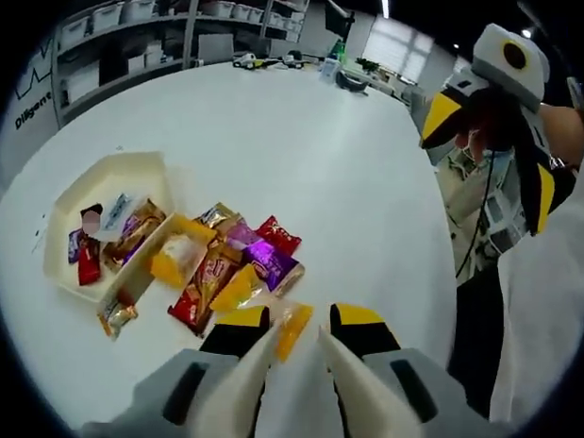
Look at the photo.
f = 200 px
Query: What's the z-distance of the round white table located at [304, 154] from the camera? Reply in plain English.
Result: I'd say 31.8 cm.
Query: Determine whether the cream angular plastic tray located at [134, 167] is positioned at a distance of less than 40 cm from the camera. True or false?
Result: True.
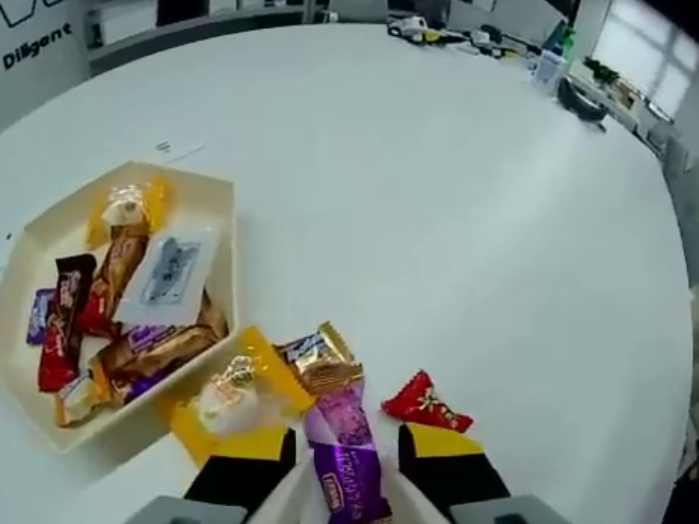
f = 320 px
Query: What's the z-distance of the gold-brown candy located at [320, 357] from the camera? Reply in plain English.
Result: I'd say 16.1 cm.
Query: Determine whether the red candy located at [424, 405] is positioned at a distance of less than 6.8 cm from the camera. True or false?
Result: False.
